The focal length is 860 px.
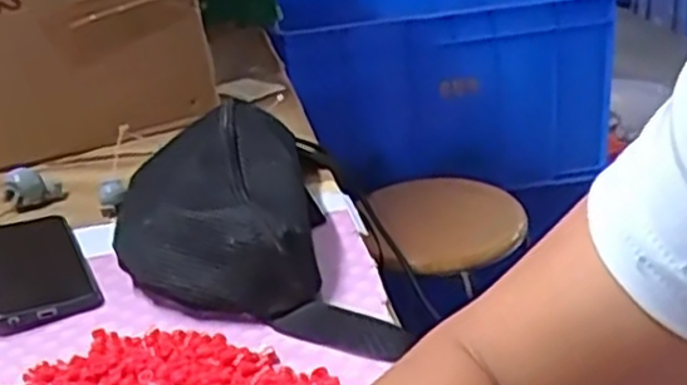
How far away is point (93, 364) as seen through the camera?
55.0cm

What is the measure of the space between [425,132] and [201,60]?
53.0 centimetres

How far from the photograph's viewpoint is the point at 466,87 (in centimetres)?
156.0

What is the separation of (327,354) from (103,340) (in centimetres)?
15.8

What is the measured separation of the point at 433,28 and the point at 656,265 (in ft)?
4.507

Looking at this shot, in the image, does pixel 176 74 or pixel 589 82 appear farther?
pixel 589 82

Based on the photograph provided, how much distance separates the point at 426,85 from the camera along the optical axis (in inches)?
59.59

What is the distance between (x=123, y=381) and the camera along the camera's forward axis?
0.513 meters

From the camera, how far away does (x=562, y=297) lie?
0.295 metres

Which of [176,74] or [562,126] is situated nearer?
[176,74]

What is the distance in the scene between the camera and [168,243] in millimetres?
619

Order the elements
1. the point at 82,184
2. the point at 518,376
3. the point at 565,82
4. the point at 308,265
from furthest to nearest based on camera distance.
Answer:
the point at 565,82, the point at 82,184, the point at 308,265, the point at 518,376

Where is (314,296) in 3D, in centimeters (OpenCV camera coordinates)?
(-1.9, 7.0, 57.9)

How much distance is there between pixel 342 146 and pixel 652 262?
108.5cm

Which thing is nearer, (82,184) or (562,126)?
(82,184)

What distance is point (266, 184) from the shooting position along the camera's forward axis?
0.663m

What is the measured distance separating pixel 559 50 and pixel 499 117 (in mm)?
171

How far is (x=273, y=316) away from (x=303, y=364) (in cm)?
5.3

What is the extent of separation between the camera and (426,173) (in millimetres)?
1496

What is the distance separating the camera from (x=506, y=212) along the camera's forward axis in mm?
1547

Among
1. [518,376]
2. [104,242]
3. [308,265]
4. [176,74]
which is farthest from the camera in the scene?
[176,74]

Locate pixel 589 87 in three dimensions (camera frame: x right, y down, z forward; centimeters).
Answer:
(45.9, -19.7, 162.2)

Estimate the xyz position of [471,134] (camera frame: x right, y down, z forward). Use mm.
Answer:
(226, -102, 1530)
